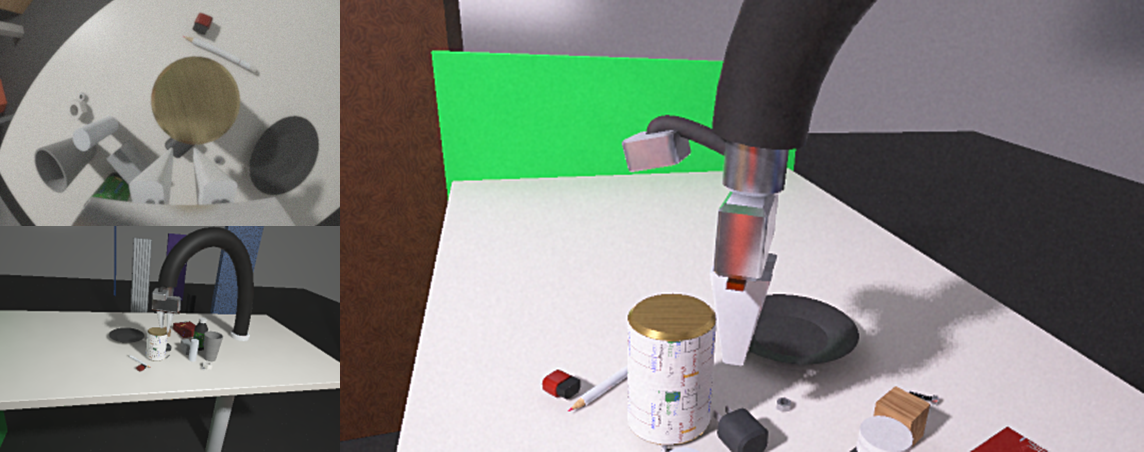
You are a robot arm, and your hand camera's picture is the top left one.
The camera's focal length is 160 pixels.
From the wrist camera's point of view, how high or low is the cylinder located at [94, 133] relative to the gripper's aim?
17 millimetres up.
Under 300 millimetres from my fingertips to the pen located at [222, 53]?
A. No
B. Yes
B.
So if I just push forward from here, do I pass within 40 millimetres of the block located at [128, 162]?
A. Yes
B. No
B.
Determine how far the end effector tips are from the plug located at [177, 147].
A. 247 millimetres
B. 29 millimetres
C. 120 millimetres
D. 59 millimetres
D.
